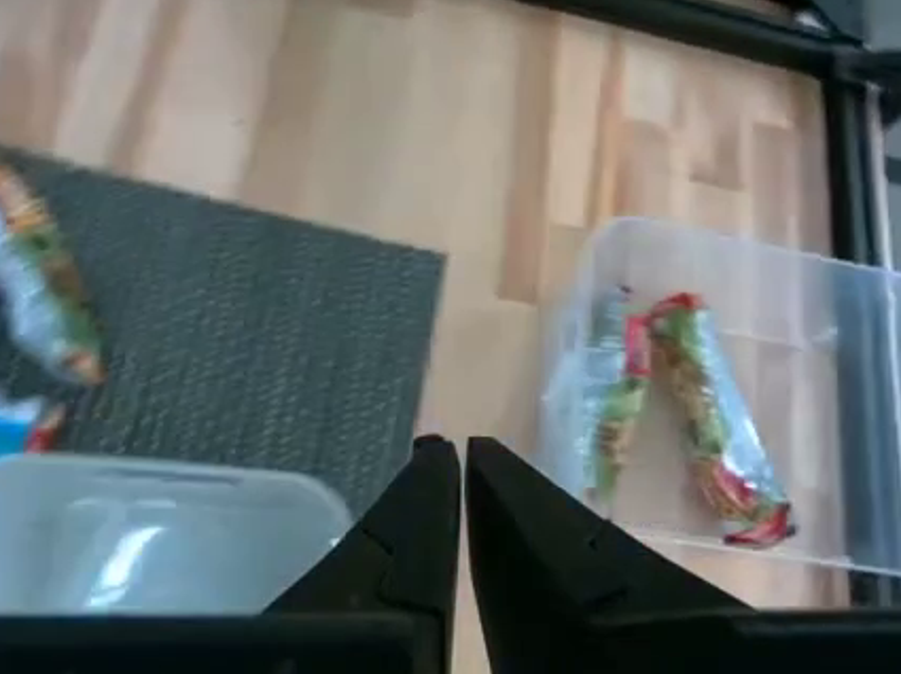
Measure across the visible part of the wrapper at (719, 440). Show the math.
True size ≈ 13.1 cm
Edges: (662, 302), (763, 545)
Apparent size = √((763 - 662)² + (545 - 302)²) = 263 px
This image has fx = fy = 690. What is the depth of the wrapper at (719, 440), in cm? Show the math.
Depth = focal length · true size / apparent size = 690 · 13.1 / 263 = 34.4 cm
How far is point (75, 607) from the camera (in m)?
0.298
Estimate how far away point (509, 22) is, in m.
0.429
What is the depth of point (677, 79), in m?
0.440
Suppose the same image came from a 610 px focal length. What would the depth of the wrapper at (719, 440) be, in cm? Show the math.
Depth = focal length · true size / apparent size = 610 · 13.1 / 263 = 30.4 cm
